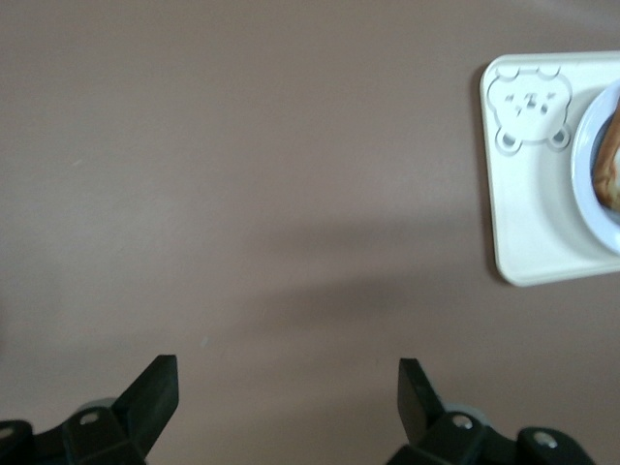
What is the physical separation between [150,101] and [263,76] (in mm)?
116

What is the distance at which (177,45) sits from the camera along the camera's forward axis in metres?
0.376

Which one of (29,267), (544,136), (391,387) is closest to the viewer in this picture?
(29,267)

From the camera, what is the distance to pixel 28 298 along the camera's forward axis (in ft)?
1.171

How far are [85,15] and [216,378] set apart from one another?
1.253 feet

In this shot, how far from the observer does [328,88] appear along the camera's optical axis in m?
0.406

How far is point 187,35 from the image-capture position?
14.88 inches

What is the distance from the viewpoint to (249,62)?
0.390m

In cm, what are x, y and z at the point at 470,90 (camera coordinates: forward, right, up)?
(43.7, 18.4, 17.1)

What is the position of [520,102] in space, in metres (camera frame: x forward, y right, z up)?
(0.448, 0.250, 0.162)

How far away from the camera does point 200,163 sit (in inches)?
15.08

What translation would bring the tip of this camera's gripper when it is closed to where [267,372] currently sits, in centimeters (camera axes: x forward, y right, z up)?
(23.6, -3.8, -8.3)

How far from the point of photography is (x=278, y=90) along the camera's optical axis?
1.299 feet

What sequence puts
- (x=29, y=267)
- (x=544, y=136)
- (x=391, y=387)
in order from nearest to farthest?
(x=29, y=267), (x=391, y=387), (x=544, y=136)

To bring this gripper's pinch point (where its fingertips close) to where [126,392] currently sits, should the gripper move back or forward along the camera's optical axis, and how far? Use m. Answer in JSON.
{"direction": "back", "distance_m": 0.043}

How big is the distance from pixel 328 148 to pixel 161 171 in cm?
17.5

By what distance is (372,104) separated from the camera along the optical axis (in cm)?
41.5

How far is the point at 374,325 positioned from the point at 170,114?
311mm

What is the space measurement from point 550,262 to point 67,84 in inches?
22.35

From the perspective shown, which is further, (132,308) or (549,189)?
(549,189)

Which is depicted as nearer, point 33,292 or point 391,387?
point 33,292

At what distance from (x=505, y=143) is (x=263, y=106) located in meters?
0.287

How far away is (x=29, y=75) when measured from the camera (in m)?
0.353

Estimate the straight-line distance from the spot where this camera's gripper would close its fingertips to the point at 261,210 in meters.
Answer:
0.252

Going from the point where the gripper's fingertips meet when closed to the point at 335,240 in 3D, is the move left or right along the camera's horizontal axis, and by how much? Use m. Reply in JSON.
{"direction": "right", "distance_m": 0.035}

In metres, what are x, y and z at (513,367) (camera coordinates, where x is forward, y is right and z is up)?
(0.456, 0.246, -0.160)

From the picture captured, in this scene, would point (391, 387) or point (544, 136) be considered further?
point (544, 136)
